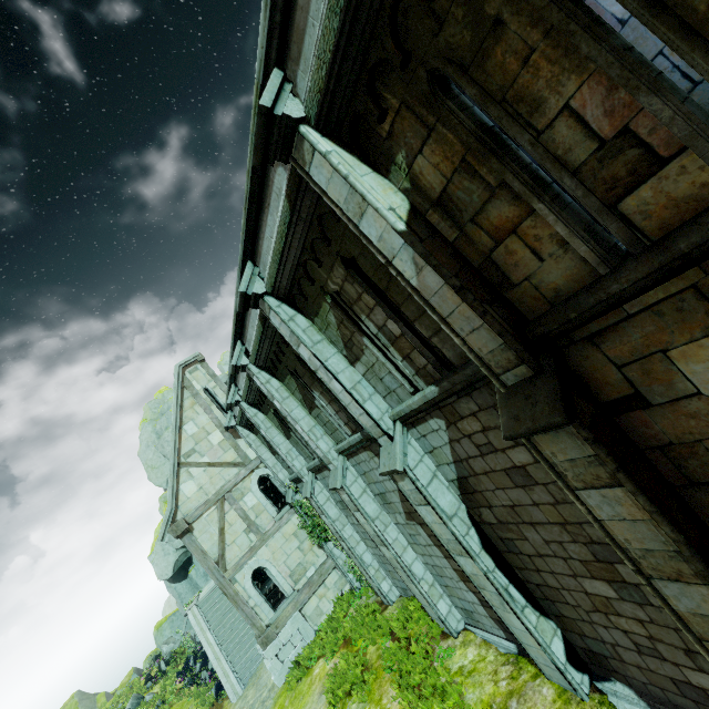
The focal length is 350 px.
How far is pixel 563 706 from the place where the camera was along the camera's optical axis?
6.05 m

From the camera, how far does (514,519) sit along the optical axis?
19.0ft

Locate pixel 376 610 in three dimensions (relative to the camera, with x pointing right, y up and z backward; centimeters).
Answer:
(76, -901, -1246)

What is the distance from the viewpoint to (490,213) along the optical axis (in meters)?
3.63

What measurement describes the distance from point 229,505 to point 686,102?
1771 cm

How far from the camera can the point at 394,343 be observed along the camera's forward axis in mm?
5852

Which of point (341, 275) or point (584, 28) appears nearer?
point (584, 28)

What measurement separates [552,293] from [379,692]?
36.6ft

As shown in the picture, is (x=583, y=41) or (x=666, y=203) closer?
(x=583, y=41)

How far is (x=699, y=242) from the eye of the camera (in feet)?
8.31

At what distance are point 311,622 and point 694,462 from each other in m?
16.2

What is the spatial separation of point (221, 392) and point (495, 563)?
48.4 ft

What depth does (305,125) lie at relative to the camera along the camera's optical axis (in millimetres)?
4145

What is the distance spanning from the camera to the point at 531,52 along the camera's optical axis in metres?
2.74

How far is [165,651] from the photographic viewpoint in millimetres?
27641

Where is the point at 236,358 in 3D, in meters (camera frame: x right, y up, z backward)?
(-3.37, -0.11, -10.14)

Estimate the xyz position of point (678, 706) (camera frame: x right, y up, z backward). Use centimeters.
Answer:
(463, -502, -506)

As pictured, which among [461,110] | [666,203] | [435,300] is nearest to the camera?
[666,203]

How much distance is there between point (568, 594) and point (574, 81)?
687 cm

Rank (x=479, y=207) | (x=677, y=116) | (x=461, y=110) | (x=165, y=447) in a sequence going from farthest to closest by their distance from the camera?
(x=165, y=447), (x=479, y=207), (x=461, y=110), (x=677, y=116)

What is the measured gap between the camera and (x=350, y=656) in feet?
35.8

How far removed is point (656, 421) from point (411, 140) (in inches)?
149

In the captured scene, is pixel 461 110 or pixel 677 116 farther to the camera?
pixel 461 110
